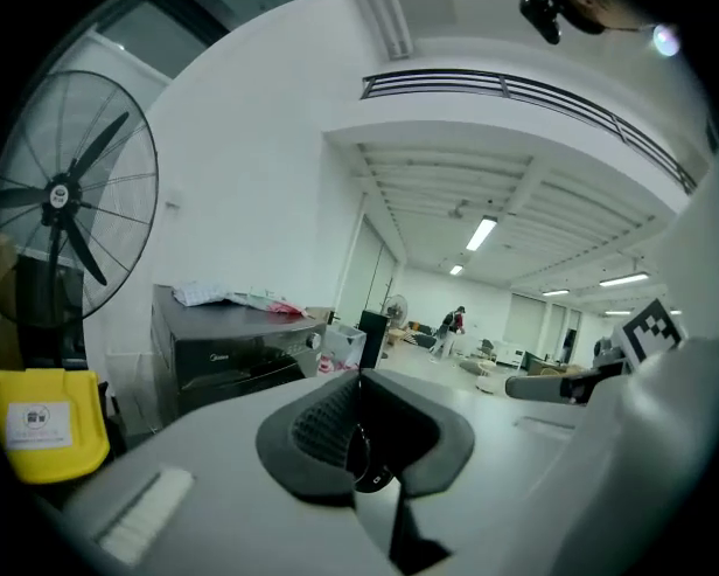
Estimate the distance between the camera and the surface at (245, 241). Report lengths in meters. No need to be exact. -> 1.0 meters
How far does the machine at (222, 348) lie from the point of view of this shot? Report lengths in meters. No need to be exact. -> 0.3 meters
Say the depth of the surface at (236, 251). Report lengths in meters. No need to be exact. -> 1.0 meters
